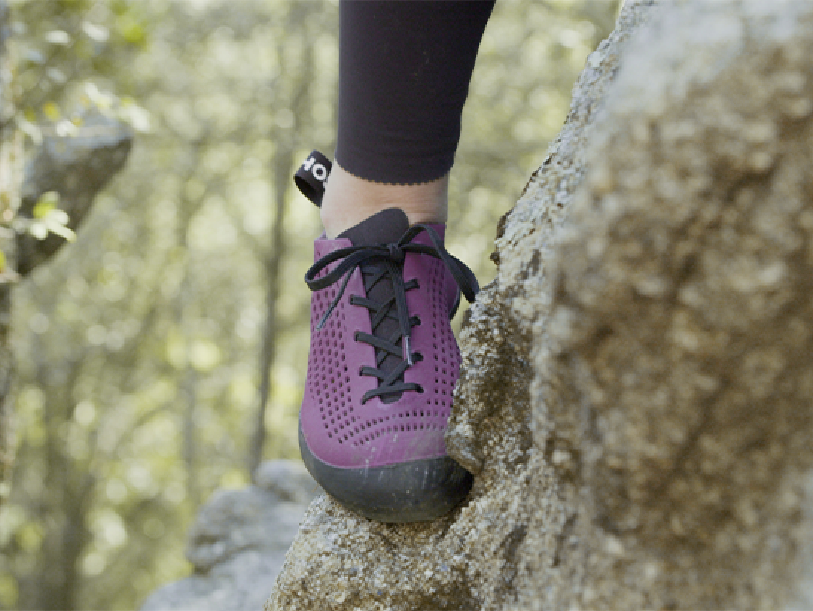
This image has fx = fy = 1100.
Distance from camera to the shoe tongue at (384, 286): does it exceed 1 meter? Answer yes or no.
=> no
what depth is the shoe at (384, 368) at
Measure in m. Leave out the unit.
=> 0.606
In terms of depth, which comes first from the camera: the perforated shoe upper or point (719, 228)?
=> point (719, 228)
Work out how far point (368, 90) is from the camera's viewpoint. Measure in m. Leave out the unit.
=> 0.603
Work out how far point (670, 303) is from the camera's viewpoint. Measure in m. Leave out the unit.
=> 0.410
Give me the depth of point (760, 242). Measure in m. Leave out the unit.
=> 0.403
